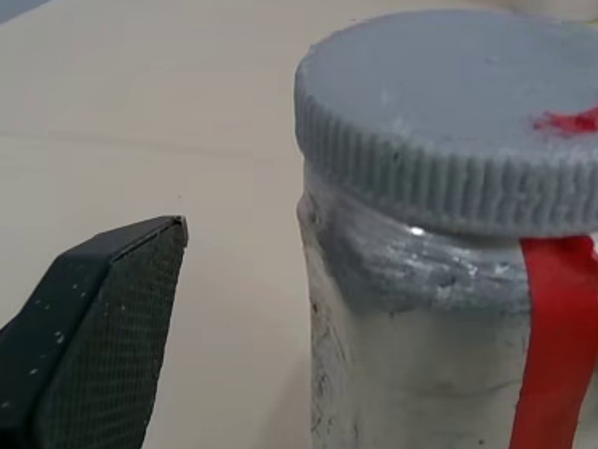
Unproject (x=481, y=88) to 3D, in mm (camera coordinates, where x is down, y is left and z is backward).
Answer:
(-15, -20, -68)

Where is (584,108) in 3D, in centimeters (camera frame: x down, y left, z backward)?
(-1.2, -3.0, -6.3)

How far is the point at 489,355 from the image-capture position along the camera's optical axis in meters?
0.065

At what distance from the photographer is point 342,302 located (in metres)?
0.072

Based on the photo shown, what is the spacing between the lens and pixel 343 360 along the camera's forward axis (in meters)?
0.078

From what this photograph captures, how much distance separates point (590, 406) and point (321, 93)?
1.91 inches

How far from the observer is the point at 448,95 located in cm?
6.7

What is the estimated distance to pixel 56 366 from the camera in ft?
0.208

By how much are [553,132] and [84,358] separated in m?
0.053

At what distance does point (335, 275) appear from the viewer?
0.070 meters

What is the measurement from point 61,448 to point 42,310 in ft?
0.047

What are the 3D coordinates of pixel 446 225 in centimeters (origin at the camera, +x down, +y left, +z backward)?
(0.0, -1.4, -6.1)

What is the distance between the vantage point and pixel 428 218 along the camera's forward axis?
2.40 inches

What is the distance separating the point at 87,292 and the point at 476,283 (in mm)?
42

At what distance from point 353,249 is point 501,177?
0.059ft

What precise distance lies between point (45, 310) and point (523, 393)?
0.052 meters

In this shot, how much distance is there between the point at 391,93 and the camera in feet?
0.220

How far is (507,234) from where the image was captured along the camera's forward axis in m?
0.060
